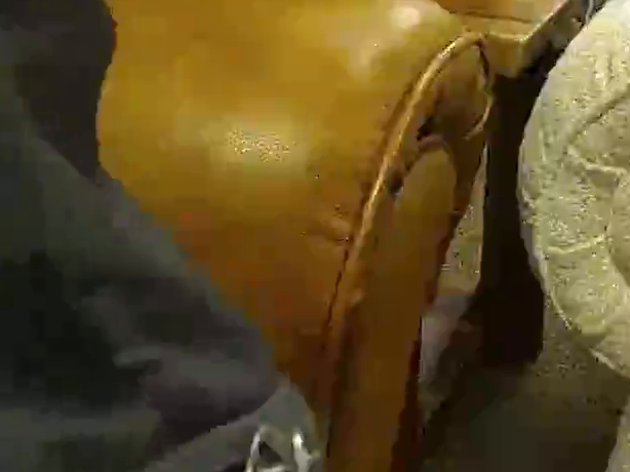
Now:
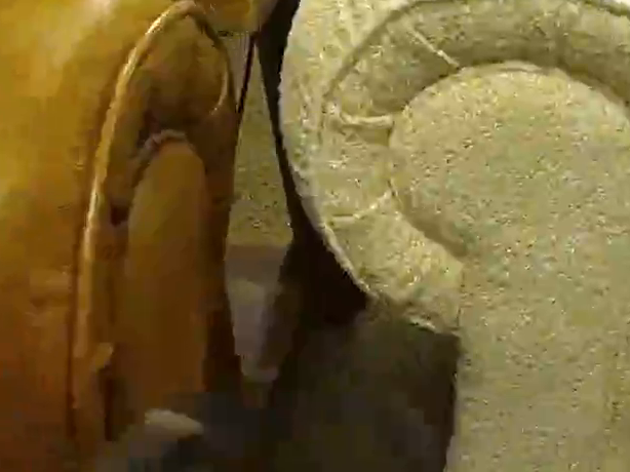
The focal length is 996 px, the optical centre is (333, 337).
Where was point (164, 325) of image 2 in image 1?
[396, 293]
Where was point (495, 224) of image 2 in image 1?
out of view
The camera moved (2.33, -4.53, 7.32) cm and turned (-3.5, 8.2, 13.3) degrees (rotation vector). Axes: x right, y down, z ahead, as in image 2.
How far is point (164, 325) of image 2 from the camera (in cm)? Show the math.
Same point in image 1: (396, 293)
Lens distortion: small
Without the rotation = (396, 293) rotated by (3.5, -8.2, -13.3) degrees = (235, 235)
Shift in y = 235 - 325 = -90 px
Pixels from centre = 235 - 337 = -102 px
Depth = (focal length * move down - pixels from centre * move ahead) / shift = (996 * (-4.53) - (-102) * 7.32) / (-90) = (-4511.88 - (-746.64)) / (-90) = -3765.24 / (-90) = 41.8 cm
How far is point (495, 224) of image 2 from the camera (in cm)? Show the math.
Same point in image 1: out of view, so can't triangulate
Estimated depth ≈ 53.0 cm
